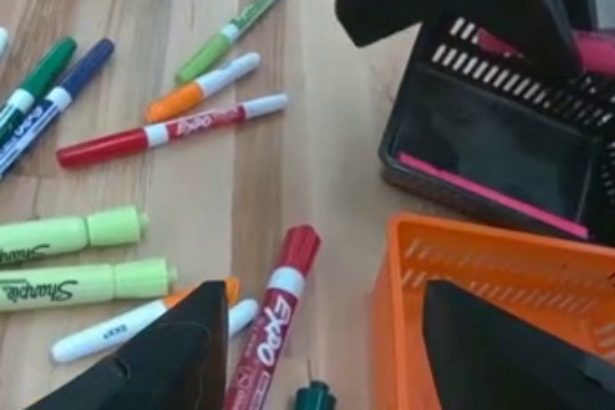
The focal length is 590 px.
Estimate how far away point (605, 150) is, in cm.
36.8
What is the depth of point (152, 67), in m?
0.349
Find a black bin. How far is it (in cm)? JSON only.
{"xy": [539, 149], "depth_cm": 38.1}
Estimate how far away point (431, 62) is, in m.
0.373
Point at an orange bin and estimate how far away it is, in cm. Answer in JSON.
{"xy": [599, 295], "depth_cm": 30.2}
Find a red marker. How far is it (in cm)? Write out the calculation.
Position in the image: (125, 143)
Endpoints: (59, 160), (287, 103)
Apparent span = sqrt((287 - 59)^2 + (160 - 103)^2) = 235 px
Actual span: about 13.4 cm
Depth = focal length * actual span / apparent span = 590 * 13.4 / 235 = 33.6 cm
